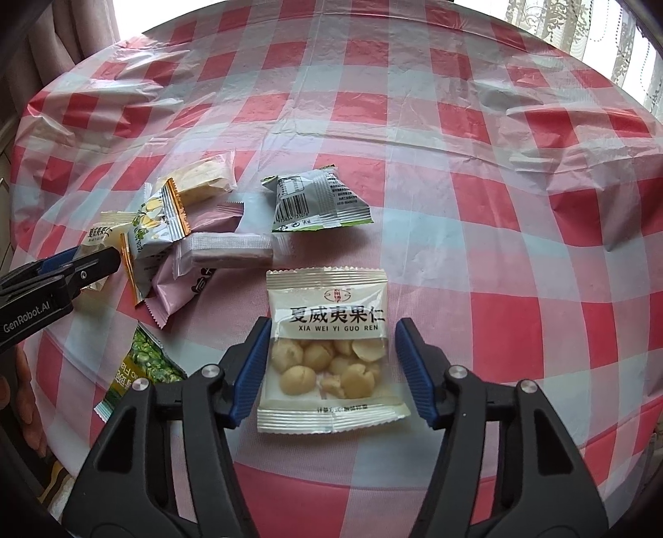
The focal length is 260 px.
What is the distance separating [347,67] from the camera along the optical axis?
24.9 centimetres

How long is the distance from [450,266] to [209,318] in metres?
0.143

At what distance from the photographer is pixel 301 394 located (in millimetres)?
99

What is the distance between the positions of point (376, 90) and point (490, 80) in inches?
6.23

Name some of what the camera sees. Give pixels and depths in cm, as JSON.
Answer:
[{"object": "silver green-edged packet", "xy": [319, 203], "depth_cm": 13.9}, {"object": "silver bar", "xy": [228, 248], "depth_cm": 12.3}, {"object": "green pea packet", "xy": [145, 364], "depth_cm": 9.3}]

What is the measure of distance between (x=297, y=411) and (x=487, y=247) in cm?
15.0

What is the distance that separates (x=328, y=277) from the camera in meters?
0.129

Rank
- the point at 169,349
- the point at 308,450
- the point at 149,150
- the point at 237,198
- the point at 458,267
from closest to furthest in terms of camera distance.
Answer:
the point at 308,450, the point at 169,349, the point at 458,267, the point at 237,198, the point at 149,150

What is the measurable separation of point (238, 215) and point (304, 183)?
42mm

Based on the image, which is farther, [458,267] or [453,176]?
[453,176]

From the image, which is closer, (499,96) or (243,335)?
(243,335)

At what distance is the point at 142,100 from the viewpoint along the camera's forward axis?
9.82 inches

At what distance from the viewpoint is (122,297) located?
0.129 meters

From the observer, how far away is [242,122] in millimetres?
232

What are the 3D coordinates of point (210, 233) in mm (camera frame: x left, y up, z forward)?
(67, 13, 124)

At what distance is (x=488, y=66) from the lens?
0.223m

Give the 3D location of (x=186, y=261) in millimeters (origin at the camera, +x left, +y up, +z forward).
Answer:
(77, -2, 115)

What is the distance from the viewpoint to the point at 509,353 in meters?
0.114
